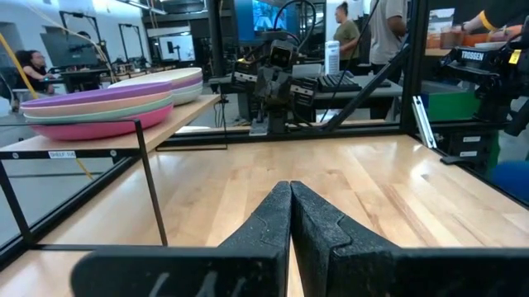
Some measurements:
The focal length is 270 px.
the peach plate at (x=76, y=110) left/right of gripper: left
claw alignment to the purple plate at (x=133, y=91): left: 18.1 centimeters, then up: 1.2 centimeters
the mint green plate at (x=124, y=112) side-to-side offset relative to the gripper: left: 19.3 centimeters
the purple plate at (x=133, y=91) forward offset from fingertips along the tool axis: 24.9 centimeters
